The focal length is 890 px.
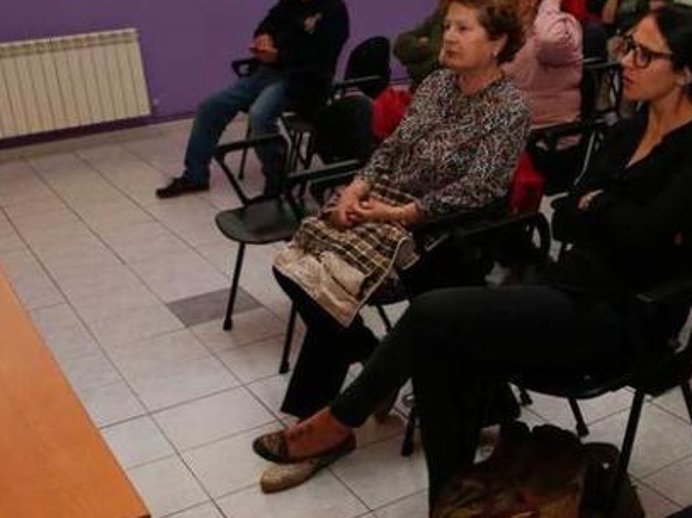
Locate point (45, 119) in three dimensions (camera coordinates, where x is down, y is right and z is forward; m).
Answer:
(-0.85, -1.82, 5.48)

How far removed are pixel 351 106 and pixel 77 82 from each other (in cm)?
289

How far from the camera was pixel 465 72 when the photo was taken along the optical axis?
8.28 ft

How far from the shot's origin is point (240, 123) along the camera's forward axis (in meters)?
6.17

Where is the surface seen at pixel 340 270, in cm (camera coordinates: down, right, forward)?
(3, -1, 235)

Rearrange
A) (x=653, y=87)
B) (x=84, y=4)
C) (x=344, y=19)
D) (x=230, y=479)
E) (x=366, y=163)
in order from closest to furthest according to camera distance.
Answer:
(x=653, y=87), (x=230, y=479), (x=366, y=163), (x=344, y=19), (x=84, y=4)

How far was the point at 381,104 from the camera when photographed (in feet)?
10.9

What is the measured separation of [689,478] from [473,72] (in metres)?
1.24

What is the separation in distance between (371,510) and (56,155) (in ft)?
13.5

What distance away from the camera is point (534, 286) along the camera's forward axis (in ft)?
6.58

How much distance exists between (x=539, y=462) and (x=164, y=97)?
445 centimetres

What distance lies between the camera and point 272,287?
358 centimetres

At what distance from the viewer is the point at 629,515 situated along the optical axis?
2121 millimetres

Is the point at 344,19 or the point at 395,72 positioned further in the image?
the point at 395,72

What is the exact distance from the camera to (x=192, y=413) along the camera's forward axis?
2759 millimetres

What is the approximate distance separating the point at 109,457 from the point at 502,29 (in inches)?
66.4

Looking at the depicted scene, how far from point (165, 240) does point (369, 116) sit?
4.78 feet

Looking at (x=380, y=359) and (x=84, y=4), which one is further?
(x=84, y=4)

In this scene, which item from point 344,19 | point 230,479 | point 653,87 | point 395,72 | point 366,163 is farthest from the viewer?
point 395,72

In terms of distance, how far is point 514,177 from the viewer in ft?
8.28

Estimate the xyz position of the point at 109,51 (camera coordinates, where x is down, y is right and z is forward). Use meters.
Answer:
(-1.28, -1.45, 5.50)

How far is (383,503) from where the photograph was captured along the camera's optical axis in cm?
228

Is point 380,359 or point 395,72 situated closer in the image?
point 380,359
